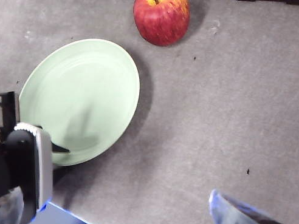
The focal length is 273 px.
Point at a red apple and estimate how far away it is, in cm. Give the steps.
Pixel: (161, 19)
Endpoints: (135, 22), (188, 22)
Size in pixels = 188 − 135 = 53 px
Real size ≈ 7.0 cm
Depth = focal length × real size / size in pixels = 273 × 7.0 / 53 = 36.1 cm
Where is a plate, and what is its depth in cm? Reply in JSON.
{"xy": [83, 91], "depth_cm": 42.2}
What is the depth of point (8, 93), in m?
0.276
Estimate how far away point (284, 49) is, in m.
0.329
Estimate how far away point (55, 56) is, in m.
0.435
